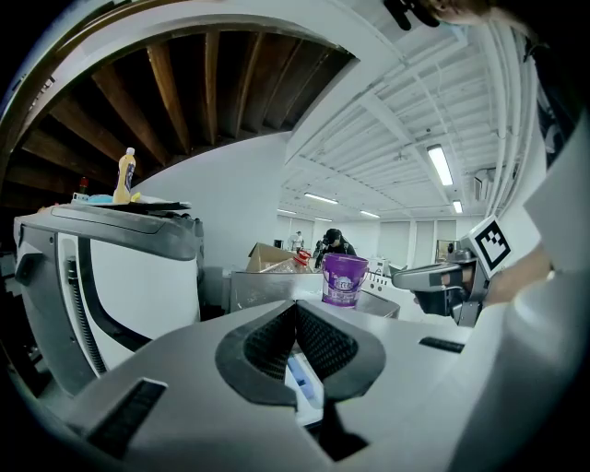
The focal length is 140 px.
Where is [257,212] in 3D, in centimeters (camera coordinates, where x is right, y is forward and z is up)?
(-43.1, 158.2, 23.8)

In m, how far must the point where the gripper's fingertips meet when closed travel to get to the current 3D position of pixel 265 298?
0.390

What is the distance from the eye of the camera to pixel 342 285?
43.2 centimetres

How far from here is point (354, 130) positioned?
5.195ft

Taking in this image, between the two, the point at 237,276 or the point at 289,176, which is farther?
the point at 289,176

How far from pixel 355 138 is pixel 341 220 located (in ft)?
17.021

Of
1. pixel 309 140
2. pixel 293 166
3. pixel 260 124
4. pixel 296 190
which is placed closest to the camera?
pixel 260 124

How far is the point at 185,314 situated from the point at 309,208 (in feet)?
18.327

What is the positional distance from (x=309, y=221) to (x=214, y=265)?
5.662 m

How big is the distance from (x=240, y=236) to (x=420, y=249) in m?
6.488

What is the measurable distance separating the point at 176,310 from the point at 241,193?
138.2 centimetres

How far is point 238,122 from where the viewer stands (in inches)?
42.60

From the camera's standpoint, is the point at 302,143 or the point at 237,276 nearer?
the point at 237,276

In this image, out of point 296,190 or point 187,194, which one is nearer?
point 187,194

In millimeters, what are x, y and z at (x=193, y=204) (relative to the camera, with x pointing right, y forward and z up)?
(-1026, 1213, 291)

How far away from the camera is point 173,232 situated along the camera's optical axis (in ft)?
1.055

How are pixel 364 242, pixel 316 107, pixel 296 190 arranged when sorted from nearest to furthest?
pixel 316 107 → pixel 296 190 → pixel 364 242

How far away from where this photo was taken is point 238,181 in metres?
1.443

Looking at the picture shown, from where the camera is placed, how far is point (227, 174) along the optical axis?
54.12 inches

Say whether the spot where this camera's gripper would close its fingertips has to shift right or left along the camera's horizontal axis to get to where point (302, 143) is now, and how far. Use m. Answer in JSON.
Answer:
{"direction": "right", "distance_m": 0.108}

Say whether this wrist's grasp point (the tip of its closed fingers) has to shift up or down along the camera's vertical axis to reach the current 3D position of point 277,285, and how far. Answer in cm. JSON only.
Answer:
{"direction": "down", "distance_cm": 17.8}

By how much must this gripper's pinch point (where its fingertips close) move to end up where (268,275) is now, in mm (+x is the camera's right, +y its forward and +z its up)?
(-146, 606, -172)

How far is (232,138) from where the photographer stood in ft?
4.399

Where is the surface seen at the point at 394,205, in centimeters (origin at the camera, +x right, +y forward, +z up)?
(333.0, 405.0, 93.3)

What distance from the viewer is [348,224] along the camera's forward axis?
6846 mm

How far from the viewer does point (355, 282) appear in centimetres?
42.8

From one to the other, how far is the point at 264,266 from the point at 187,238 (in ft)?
2.380
